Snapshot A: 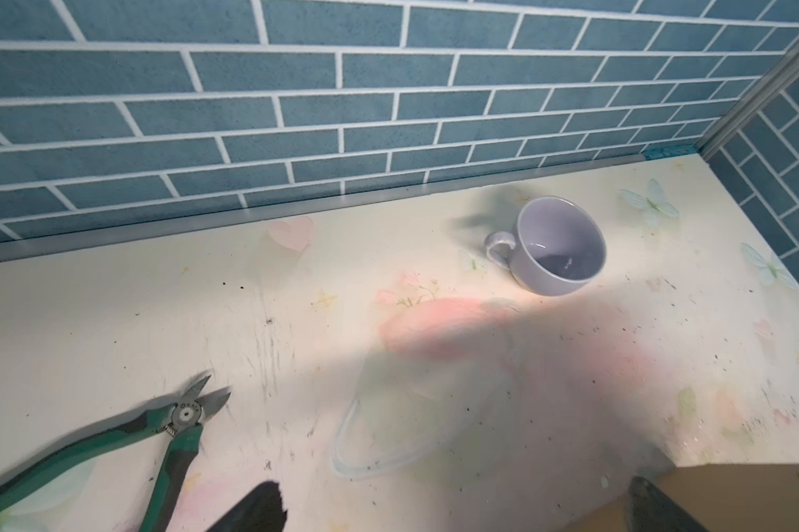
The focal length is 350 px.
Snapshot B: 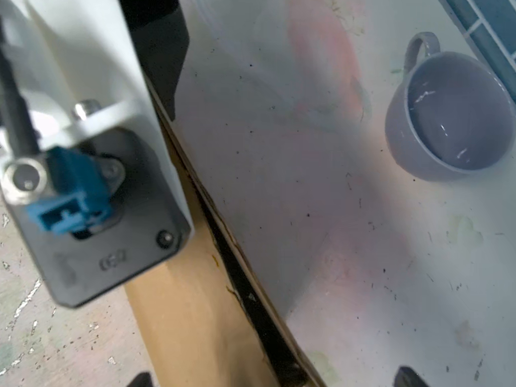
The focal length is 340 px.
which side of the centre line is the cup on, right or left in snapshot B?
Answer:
Right.
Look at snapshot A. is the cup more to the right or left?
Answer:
Right.
